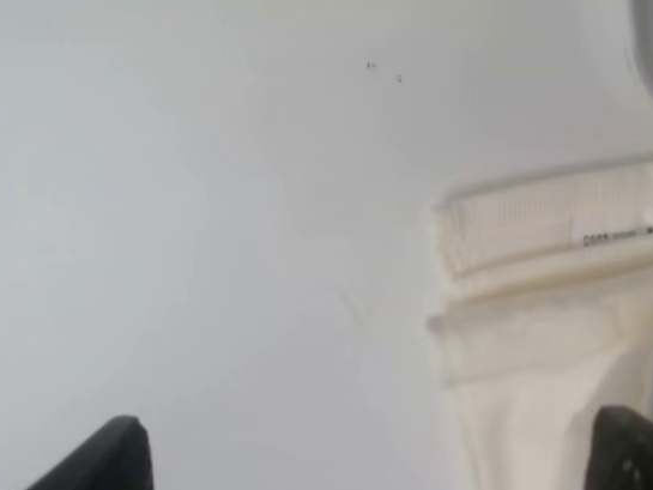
Query: What's the as-the-crow-flies distance from the small label at pixel (x=627, y=233) to the spot at (x=394, y=479), in inches? Round it. Format: JSON
Result: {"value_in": 4}
Query: Checking: how far is the spot at (x=386, y=218) from my camera right now, in inches? Round it. Format: JSON
Result: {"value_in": 9}
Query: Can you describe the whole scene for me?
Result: A smooth, pale grey-white surface fills most of the view, with a couple of tiny dark specks near the top. On the right is some folded or creased cream cloth, partly out of frame, with a small tag bearing dark print. Two dark tips, likely the gripper's fingers, poke in at the bottom corners.
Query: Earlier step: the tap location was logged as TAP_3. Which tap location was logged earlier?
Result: The tap location logged earlier was TAP_3.
Query: how far is the spot at (x=386, y=218) from the cream towel at pixel (x=551, y=308) in real life
Answer in inches. Round it. Format: JSON
Result: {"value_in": 2}
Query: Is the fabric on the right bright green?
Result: No, it's cream.
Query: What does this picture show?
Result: A piece of cream-coloured fabric lies on a plain pale surface, with dark gripper tips showing at the bottom edge.
